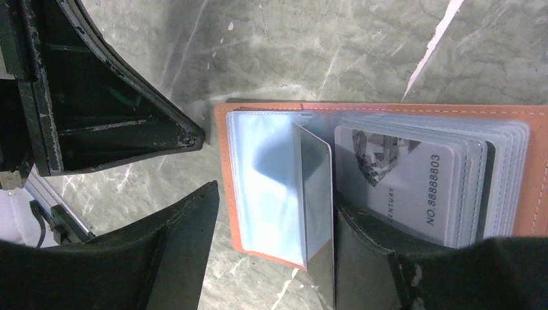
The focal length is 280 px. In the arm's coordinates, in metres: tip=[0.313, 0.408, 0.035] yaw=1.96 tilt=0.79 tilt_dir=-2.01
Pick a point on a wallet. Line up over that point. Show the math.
Wallet: pixel (438, 166)
Where the gripper would land: (282, 180)
Gap right in the picture ≈ 0.077 m
Gap up in the picture ≈ 0.032 m
Picture right, in the arm's axes = (cos(yaw), sin(yaw)) = (cos(1.96), sin(1.96)) = (-0.379, 0.925)
Picture up, in the arm's axes = (-sin(yaw), cos(yaw)) = (-0.925, -0.379)
Move = gap right × picture right + gap up × picture up = 0.077 × (-0.379, 0.925) + 0.032 × (-0.925, -0.379) = (-0.059, 0.059) m
Target = tip + move = (0.313, 0.408) + (-0.059, 0.059) = (0.254, 0.467) m
Length of the move = √((-0.059)² + 0.059²) = 0.083 m
Lined up to begin with (within 0.02 m)? 0.083 ≥ 0.02, so no
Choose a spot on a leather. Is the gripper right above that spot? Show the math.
Leather: pixel (531, 217)
Where the gripper would land: (282, 180)
Gap right in the picture ≈ 0.108 m
Gap up in the picture ≈ 0.010 m, ignoring height (the point only appears below the landing spot because of the viewpoint)
Picture right, in the arm's axes = (cos(yaw), sin(yaw)) = (cos(1.96), sin(1.96)) = (-0.379, 0.925)
Picture up, in the arm's axes = (-sin(yaw), cos(yaw)) = (-0.925, -0.379)
Move = gap right × picture right + gap up × picture up = 0.108 × (-0.379, 0.925) + 0.010 × (-0.925, -0.379) = (-0.050, 0.096) m
Target = tip + move = (0.313, 0.408) + (-0.050, 0.096) = (0.263, 0.504) m
Length of the move = √((-0.050)² + 0.096²) = 0.108 m
Lined up (within 0.02 m)? 0.108 ≥ 0.02, so no
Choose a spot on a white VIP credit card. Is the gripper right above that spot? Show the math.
White VIP credit card: pixel (394, 170)
Where the gripper would land: (282, 180)
Gap right in the picture ≈ 0.063 m
Gap up in the picture ≈ 0.026 m
Picture right, in the arm's axes = (cos(yaw), sin(yaw)) = (cos(1.96), sin(1.96)) = (-0.379, 0.925)
Picture up, in the arm's axes = (-sin(yaw), cos(yaw)) = (-0.925, -0.379)
Move = gap right × picture right + gap up × picture up = 0.063 × (-0.379, 0.925) + 0.026 × (-0.925, -0.379) = (-0.048, 0.048) m
Target = tip + move = (0.313, 0.408) + (-0.048, 0.048) = (0.265, 0.456) m
Length of the move = √((-0.048)² + 0.048²) = 0.068 m
Lined up (within 0.02 m)? 0.068 ≥ 0.02, so no
